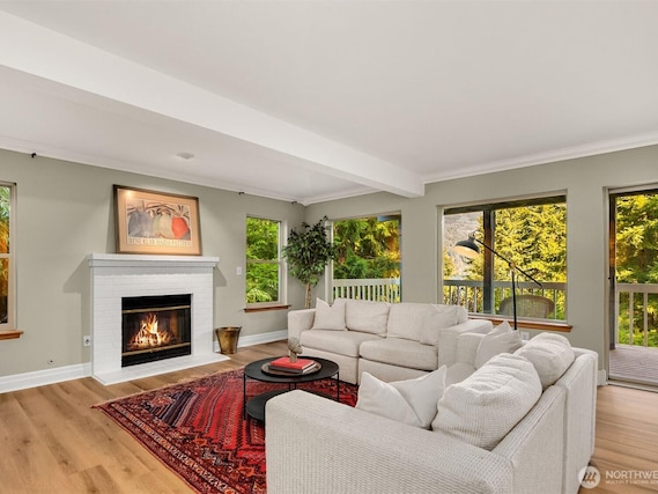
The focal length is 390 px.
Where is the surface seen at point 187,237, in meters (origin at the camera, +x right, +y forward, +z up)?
(-1.88, 5.10, 0.12)

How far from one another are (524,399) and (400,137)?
2819mm

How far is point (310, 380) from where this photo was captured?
2.89 m

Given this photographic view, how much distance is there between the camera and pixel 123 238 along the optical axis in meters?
4.47

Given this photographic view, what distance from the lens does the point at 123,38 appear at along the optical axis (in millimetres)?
2105

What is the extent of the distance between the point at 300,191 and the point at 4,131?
3726 millimetres

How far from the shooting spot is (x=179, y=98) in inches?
102

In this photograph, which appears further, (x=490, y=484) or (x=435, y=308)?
(x=435, y=308)

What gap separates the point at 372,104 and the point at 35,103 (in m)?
2.55

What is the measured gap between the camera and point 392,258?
651cm

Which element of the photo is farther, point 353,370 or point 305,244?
point 305,244

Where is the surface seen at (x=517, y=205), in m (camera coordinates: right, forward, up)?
(2.31, 4.86, 0.51)

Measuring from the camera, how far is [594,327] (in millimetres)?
4061

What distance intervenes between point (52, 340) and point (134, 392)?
3.81 ft

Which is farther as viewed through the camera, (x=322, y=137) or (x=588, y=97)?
(x=322, y=137)

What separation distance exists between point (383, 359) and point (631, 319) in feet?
11.4

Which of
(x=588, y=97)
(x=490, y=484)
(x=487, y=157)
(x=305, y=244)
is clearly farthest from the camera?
(x=305, y=244)

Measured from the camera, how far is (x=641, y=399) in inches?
144

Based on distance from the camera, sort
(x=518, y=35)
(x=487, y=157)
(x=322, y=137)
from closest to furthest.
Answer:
(x=518, y=35) < (x=322, y=137) < (x=487, y=157)

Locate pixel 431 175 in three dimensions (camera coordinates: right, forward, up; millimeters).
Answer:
(1344, 5156, 941)

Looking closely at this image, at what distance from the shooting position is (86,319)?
4182 mm

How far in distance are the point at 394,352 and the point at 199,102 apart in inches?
106

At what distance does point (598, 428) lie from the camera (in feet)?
9.85
